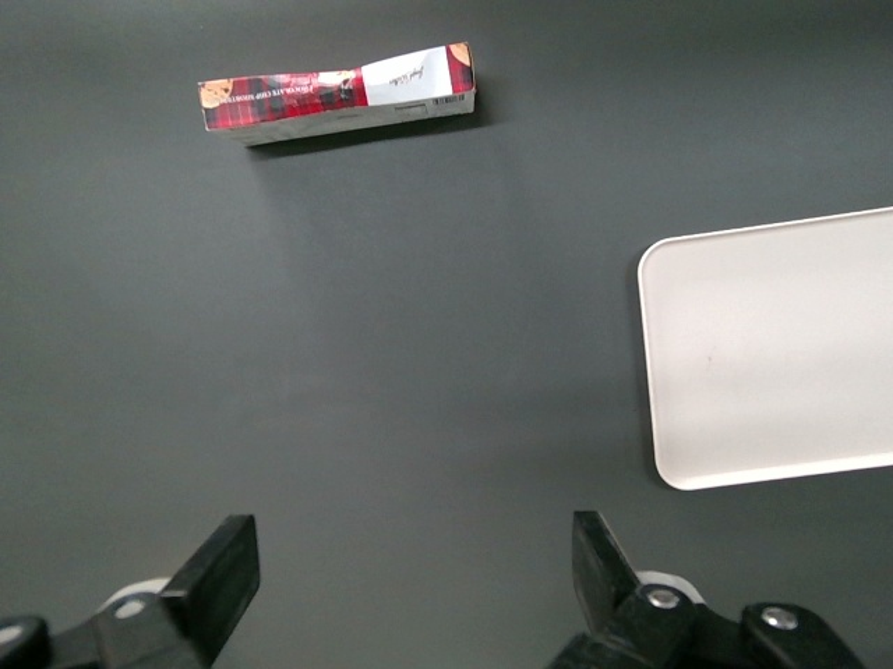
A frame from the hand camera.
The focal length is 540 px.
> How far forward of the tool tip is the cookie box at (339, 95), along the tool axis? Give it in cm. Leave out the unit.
32.3
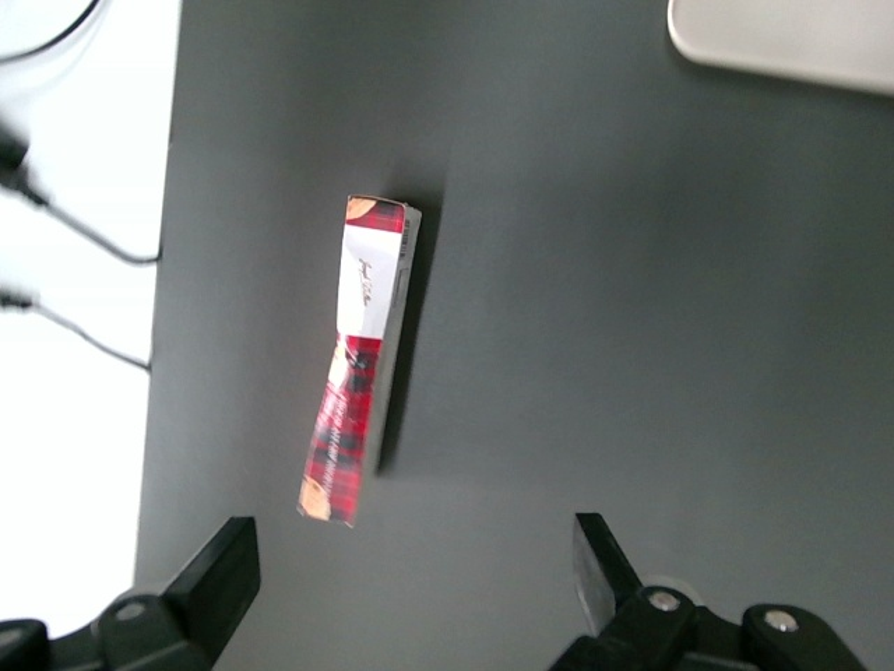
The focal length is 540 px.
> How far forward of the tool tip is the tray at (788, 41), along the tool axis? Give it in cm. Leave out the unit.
25.7
